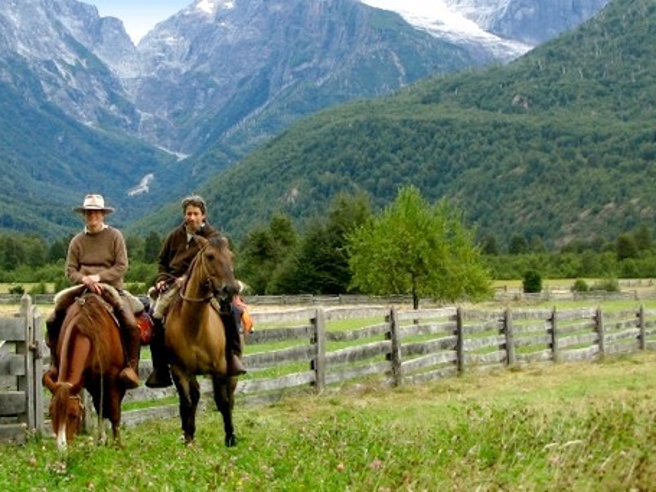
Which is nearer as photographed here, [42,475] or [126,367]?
[42,475]

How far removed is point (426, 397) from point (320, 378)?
182cm

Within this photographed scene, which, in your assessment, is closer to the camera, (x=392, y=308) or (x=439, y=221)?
(x=392, y=308)

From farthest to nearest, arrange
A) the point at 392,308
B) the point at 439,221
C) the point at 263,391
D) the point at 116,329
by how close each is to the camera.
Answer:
1. the point at 439,221
2. the point at 392,308
3. the point at 263,391
4. the point at 116,329

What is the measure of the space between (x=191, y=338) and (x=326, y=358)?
6.15 m

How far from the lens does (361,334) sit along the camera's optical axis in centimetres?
1768

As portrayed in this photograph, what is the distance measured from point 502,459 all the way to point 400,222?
4698 centimetres

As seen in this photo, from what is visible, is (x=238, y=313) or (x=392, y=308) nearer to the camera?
(x=238, y=313)

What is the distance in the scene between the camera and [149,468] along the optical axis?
7909mm

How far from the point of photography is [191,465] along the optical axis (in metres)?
8.04

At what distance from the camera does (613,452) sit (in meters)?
8.38

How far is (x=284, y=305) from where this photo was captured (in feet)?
246

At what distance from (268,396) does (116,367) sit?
531cm

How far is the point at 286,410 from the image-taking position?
15003 millimetres

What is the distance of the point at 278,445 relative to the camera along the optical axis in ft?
31.3

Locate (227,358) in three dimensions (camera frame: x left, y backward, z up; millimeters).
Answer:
(1143, -11322, -1274)

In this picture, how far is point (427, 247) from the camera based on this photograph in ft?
181

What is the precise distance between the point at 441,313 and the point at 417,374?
1.58 meters

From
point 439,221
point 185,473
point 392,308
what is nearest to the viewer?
point 185,473

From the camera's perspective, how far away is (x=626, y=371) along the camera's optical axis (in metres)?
21.8

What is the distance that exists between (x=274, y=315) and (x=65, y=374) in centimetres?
589

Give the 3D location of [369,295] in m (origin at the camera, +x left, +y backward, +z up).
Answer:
(-3.15, -76.07, -3.71)

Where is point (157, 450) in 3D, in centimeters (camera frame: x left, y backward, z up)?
(166, -972, -200)
